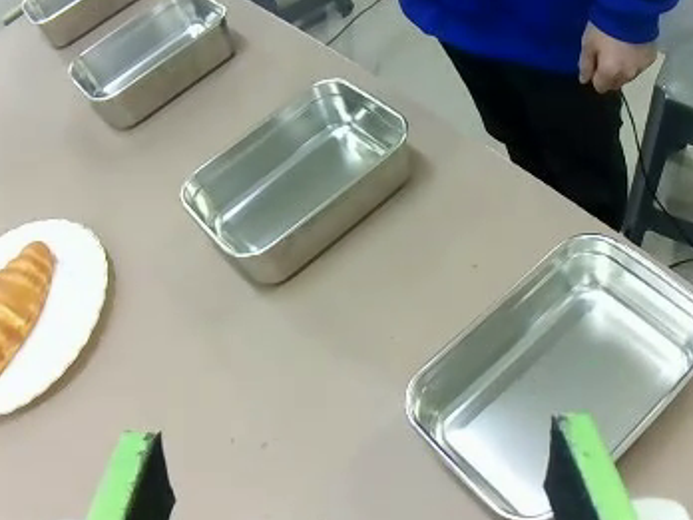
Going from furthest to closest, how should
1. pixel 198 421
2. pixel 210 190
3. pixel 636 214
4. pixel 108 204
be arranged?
pixel 636 214 > pixel 108 204 > pixel 210 190 > pixel 198 421

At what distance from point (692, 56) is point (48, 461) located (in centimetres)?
125.3

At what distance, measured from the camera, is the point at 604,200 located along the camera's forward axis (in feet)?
3.68

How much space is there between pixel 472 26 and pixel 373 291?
443 millimetres

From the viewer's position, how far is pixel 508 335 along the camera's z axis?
0.48m

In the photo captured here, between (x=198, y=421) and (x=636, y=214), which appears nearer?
(x=198, y=421)

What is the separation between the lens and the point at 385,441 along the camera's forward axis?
1.588 feet

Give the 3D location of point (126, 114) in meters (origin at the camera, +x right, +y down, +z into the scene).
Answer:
(-0.241, -0.158, 0.754)

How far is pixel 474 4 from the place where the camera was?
2.669ft

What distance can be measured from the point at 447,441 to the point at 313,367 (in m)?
0.12

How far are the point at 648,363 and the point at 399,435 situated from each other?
0.585ft

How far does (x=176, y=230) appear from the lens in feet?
2.16

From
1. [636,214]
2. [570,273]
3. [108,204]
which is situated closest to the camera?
[570,273]

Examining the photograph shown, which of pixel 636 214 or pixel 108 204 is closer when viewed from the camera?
pixel 108 204

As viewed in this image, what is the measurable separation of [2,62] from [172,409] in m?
0.71

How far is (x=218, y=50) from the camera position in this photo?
77.7cm

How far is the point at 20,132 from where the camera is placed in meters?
0.84

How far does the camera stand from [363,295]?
22.02 inches

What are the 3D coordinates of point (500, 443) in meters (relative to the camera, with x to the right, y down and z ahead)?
(0.102, 0.122, 0.462)

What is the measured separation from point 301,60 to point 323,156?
0.16 meters

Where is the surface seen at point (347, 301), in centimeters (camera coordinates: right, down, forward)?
(0.1, 3.3, 56.2)

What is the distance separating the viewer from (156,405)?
21.68 inches

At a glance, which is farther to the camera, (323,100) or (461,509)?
(323,100)
